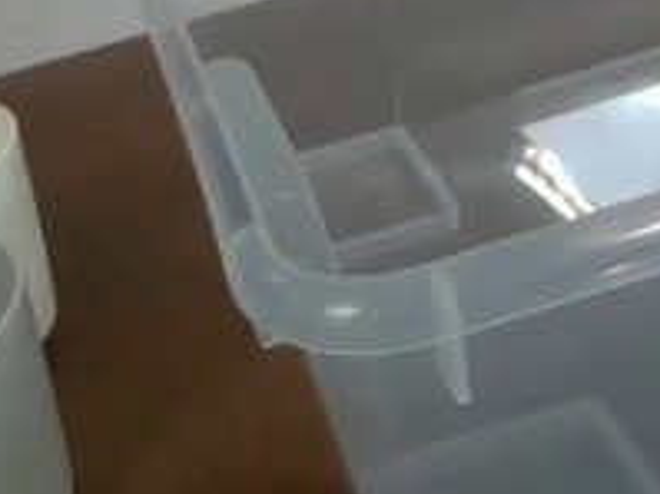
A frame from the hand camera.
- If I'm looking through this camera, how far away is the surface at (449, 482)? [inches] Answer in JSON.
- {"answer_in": 8.7}
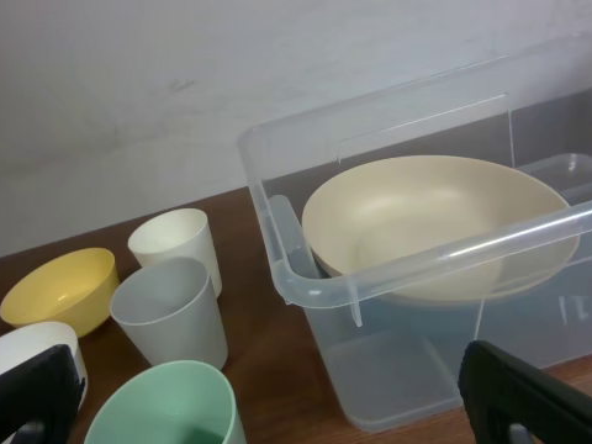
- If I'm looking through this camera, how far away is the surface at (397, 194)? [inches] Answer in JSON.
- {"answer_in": 16.0}
